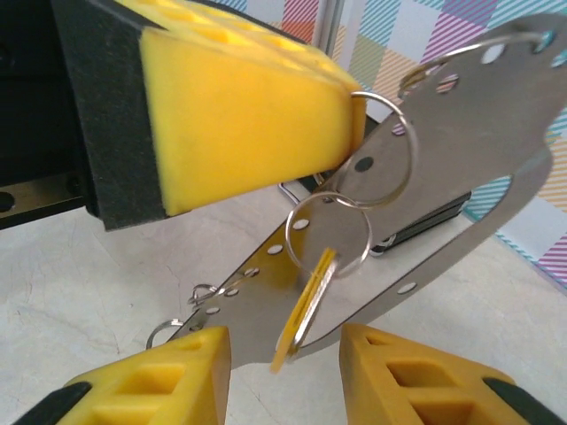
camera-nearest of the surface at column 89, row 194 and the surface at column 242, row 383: the surface at column 89, row 194
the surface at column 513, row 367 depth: 39 cm
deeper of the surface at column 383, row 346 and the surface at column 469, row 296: the surface at column 469, row 296
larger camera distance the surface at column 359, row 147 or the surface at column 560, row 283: the surface at column 560, row 283
